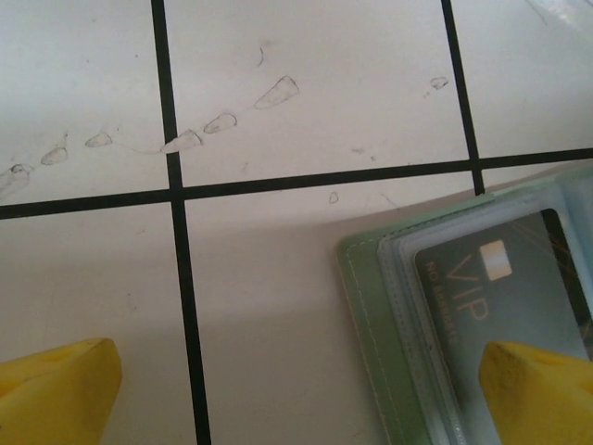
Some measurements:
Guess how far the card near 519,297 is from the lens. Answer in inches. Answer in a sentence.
Judging by eye, the card near 519,297 is 4.5 inches from the camera.
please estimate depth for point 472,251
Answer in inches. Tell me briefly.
Along the camera's viewing axis, point 472,251 is 4.4 inches out.
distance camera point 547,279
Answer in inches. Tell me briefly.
Point 547,279 appears at a camera distance of 4.6 inches.
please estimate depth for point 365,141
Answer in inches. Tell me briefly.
The depth of point 365,141 is 4.8 inches.
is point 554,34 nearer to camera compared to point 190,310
no
